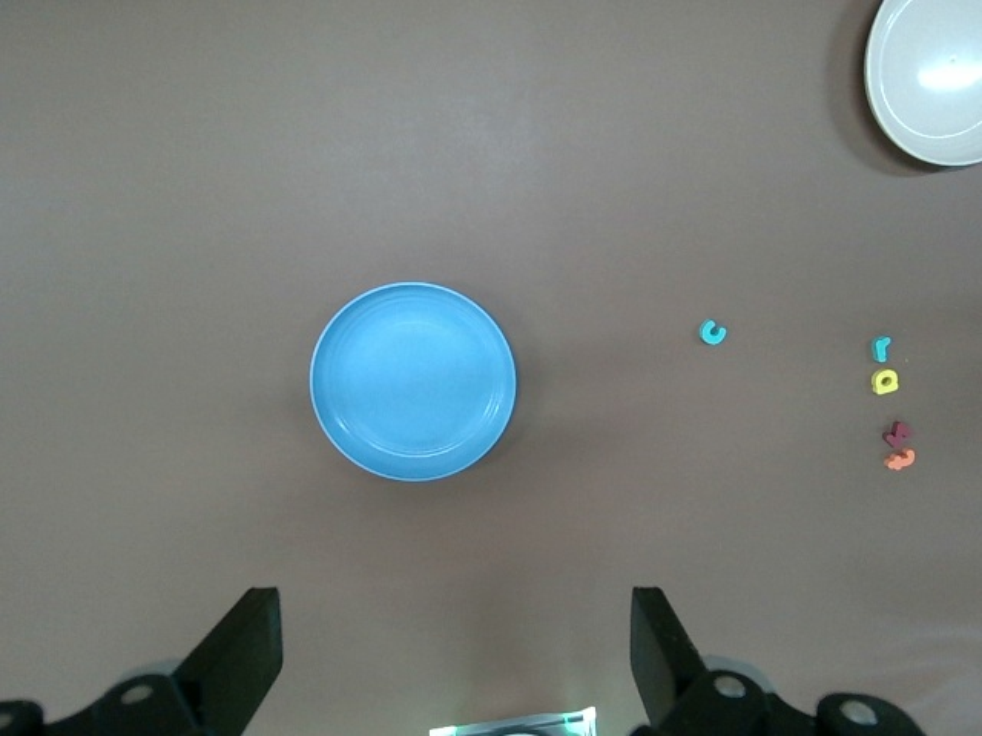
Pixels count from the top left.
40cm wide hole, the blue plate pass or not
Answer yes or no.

yes

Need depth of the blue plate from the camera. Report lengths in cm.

Its depth is about 59.8cm.

